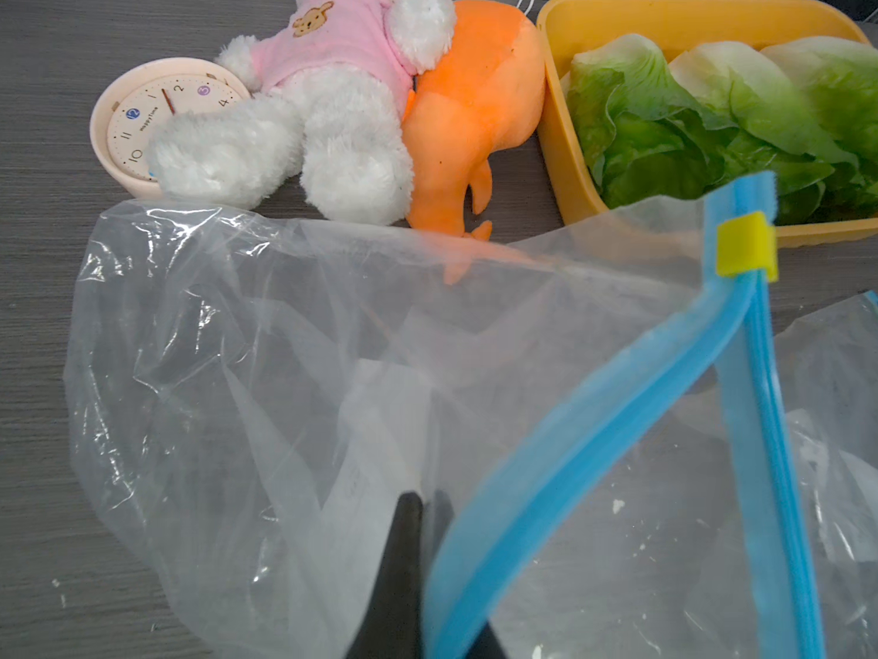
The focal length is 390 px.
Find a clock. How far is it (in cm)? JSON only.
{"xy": [176, 85], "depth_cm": 33.3}
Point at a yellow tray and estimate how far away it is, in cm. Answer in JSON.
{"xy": [583, 22], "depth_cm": 38.4}
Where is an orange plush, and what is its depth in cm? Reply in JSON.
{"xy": [477, 105], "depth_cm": 30.2}
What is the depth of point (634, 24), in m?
0.396
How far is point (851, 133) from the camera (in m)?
0.327
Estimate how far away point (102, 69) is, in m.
0.368
